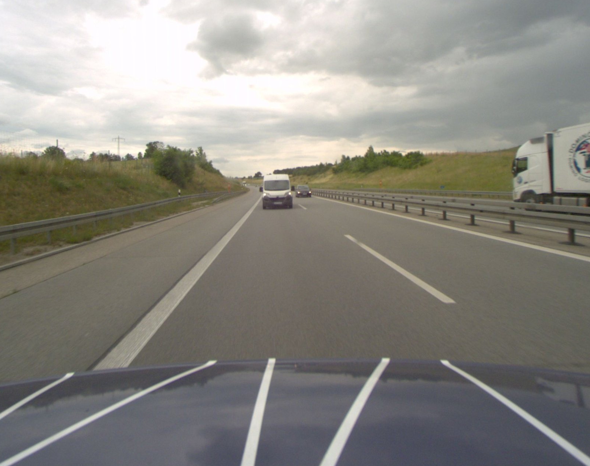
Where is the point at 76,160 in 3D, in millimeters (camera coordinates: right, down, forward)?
(-11501, -3758, 16510)

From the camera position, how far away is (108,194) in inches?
655

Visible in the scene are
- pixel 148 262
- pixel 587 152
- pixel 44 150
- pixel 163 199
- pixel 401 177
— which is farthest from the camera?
pixel 401 177

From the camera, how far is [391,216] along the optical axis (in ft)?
55.4

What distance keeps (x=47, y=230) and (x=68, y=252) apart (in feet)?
2.65

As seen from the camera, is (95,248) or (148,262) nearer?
(148,262)

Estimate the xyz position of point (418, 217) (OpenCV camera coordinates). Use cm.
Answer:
(585, -80, 1669)

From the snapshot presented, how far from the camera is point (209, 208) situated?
26645 millimetres

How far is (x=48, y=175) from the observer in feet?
45.1

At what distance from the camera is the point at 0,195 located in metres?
10.0

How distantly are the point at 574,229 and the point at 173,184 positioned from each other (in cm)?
3416

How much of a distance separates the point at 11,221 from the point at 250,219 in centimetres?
970

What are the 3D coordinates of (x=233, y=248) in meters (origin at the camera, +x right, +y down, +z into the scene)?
(-1.75, 0.40, 9.27)

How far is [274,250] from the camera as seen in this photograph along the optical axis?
8.85 m

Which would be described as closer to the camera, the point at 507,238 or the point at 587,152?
the point at 507,238

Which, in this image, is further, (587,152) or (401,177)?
(401,177)

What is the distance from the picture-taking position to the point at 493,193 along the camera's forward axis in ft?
108

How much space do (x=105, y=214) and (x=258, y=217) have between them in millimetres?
8063

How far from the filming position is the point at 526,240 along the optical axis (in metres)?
10.1

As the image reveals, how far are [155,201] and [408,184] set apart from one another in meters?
49.8

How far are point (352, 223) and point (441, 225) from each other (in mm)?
3289

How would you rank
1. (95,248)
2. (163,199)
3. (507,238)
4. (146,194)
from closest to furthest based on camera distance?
(95,248)
(507,238)
(146,194)
(163,199)

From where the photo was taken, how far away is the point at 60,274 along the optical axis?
22.3 feet
